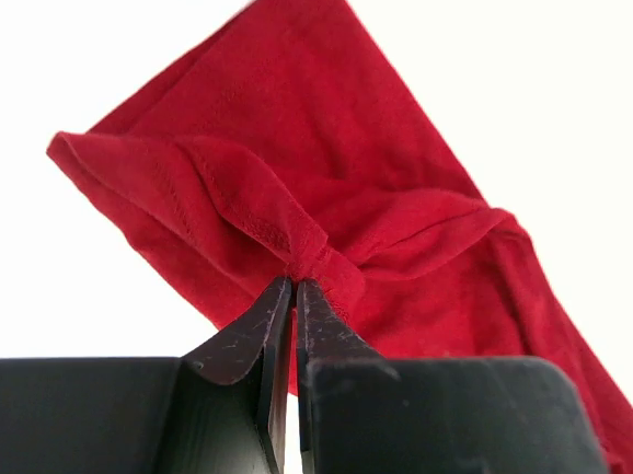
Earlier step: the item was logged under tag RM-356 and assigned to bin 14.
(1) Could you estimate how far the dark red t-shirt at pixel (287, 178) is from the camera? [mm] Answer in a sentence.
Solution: The z-distance from the camera to the dark red t-shirt at pixel (287, 178) is 204 millimeters.
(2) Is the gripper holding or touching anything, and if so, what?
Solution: The gripper's tips are pinching a piece of red fabric.
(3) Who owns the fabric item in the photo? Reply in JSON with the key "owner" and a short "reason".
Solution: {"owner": null, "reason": "The photo can't show who owns it."}
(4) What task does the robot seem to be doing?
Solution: Handling or folding cloth
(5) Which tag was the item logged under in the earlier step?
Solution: The item was logged under tag RM-356.
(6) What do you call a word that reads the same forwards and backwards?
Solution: A palindrome
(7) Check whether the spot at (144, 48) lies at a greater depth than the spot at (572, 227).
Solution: no
